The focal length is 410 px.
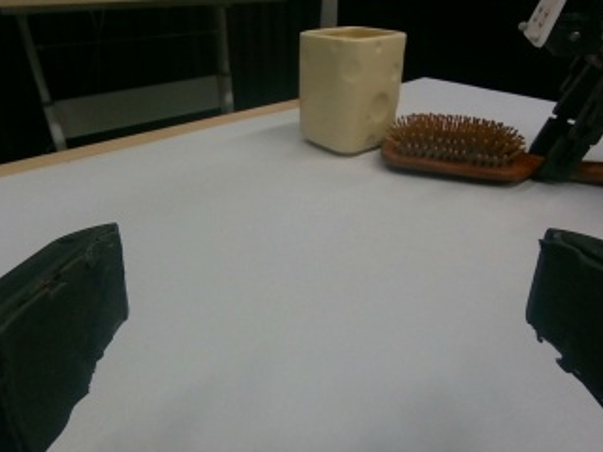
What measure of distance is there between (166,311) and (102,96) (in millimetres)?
1672

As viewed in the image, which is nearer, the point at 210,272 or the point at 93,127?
the point at 210,272

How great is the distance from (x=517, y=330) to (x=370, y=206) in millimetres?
147

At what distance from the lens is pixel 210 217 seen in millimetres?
313

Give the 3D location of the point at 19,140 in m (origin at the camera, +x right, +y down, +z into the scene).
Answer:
(-1.075, -0.327, 1.517)

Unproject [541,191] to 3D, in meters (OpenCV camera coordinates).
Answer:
(0.205, -0.030, 0.354)

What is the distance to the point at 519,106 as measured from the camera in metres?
0.57

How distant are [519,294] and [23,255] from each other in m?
0.32

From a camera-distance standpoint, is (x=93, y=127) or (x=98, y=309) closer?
(x=98, y=309)

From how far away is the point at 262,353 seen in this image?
200mm

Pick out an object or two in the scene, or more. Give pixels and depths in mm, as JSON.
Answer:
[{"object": "cup", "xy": [351, 87], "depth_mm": 376}, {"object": "hairbrush", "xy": [492, 149], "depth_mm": 361}]

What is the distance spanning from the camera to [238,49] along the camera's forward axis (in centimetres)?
197.6

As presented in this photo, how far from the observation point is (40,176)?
378 mm

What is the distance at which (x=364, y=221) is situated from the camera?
1.016 feet

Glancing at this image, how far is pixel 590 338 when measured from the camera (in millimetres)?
79

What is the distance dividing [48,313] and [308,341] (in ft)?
0.51

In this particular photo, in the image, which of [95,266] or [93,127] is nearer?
[95,266]

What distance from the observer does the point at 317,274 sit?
0.834ft
